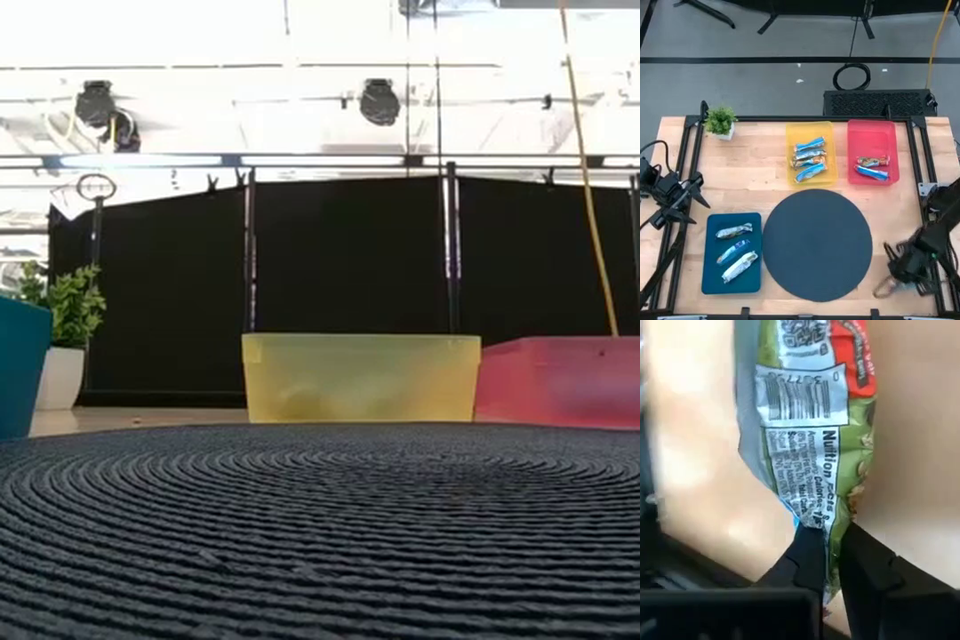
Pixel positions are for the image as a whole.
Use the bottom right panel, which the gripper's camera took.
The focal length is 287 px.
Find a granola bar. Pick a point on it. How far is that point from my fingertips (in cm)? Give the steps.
Where the fingertips would meet: pixel (828, 530), depth: about 10.9 cm
Granola bar: pixel (813, 427), depth: about 8.0 cm
Ahead = object depth - fingertip depth = 8.0 - 10.9 = -2.9 cm
Right of the fingertips: about -0.7 cm
Down from the fingertips: about -3.4 cm
Distance = sqrt(ahead^2 + right^2 + down^2) = sqrt((-2.9)^2 + (-0.7)^2 + (-3.4)^2) = 4.5 cm
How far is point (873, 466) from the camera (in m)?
0.10
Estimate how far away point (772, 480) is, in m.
0.09
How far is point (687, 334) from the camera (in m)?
0.12
